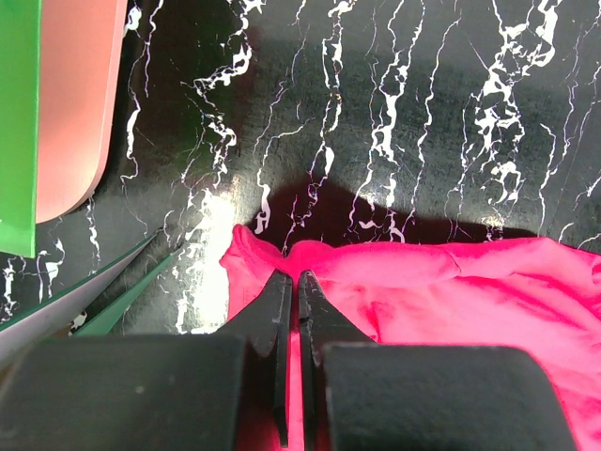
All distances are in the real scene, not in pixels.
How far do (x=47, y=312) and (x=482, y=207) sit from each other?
0.379 m

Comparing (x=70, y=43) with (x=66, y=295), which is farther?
(x=70, y=43)

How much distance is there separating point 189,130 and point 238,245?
0.125 meters

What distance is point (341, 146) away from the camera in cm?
36.3

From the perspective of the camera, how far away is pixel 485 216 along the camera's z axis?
0.378 meters

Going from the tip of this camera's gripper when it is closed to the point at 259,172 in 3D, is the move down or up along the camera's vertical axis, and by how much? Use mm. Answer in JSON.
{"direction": "up", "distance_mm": 76}

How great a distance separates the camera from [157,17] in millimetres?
337

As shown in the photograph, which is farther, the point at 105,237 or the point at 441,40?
the point at 105,237

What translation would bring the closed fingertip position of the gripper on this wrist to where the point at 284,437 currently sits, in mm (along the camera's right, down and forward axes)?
(-2, 26, -70)

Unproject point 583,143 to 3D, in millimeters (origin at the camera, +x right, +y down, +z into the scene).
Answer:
(282, -86, 362)

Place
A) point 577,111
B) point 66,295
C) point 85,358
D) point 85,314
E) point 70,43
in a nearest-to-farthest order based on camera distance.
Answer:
1. point 85,358
2. point 66,295
3. point 70,43
4. point 577,111
5. point 85,314

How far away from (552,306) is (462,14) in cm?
29.3

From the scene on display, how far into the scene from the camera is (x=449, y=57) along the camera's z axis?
345 mm

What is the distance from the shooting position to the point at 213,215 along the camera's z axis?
378 mm

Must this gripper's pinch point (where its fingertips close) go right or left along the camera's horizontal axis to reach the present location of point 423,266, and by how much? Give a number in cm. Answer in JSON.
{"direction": "right", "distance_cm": 11.1}

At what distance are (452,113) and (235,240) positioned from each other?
0.246 meters

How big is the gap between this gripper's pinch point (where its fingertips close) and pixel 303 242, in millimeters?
231

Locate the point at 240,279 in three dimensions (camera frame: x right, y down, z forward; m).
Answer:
(-0.060, 0.050, 0.363)

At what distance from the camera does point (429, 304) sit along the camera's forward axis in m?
0.350

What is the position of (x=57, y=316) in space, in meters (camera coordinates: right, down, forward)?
(-0.153, 0.055, 0.227)

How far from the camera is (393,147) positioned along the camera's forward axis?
1.192 feet

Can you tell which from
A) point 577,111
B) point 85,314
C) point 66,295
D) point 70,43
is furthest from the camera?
point 85,314

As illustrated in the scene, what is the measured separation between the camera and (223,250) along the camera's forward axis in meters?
0.386

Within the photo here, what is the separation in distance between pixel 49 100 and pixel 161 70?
0.338 ft

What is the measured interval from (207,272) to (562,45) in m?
0.414

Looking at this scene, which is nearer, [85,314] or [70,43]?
[70,43]

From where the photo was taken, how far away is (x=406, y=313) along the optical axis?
35.5 centimetres
